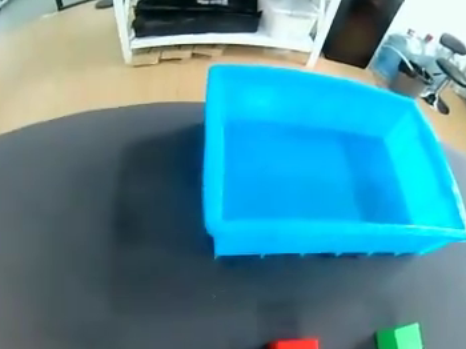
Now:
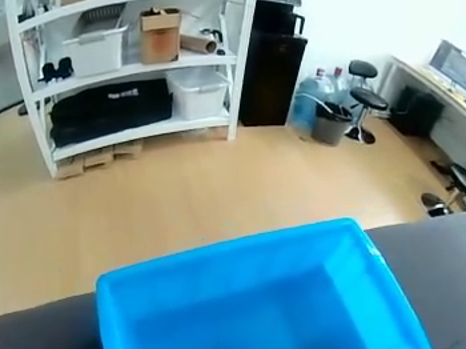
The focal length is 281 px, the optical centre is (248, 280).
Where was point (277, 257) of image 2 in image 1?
[351, 105]
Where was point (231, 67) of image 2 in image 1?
[324, 1]
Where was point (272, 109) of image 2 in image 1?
[356, 52]
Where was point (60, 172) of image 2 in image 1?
[134, 60]
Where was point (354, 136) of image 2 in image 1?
[430, 101]
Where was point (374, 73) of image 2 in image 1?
[464, 52]
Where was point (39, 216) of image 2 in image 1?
[105, 95]
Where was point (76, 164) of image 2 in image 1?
[152, 55]
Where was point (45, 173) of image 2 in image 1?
[119, 59]
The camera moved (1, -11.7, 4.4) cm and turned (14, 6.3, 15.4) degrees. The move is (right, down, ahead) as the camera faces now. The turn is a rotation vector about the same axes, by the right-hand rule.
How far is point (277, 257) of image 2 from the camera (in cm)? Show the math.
Match in image 1: (351, 105)
Lens distortion: too large to triangulate
Estimated depth: about 23.8 cm
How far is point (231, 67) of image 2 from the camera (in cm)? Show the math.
Match in image 1: (324, 1)
Lens distortion: too large to triangulate
Estimated depth: about 124.1 cm
